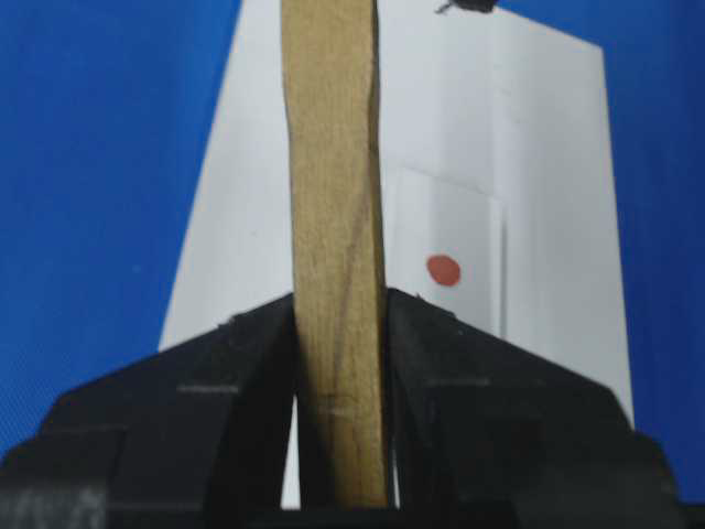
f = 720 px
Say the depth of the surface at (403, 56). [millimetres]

I'd say 384mm.

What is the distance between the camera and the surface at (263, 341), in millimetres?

Close to 108mm.

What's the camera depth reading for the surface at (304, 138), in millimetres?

It's about 135mm away.

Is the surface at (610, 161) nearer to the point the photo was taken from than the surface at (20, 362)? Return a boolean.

False

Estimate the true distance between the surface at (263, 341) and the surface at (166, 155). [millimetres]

They're about 230mm apart.

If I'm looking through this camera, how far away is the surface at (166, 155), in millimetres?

Around 319mm.

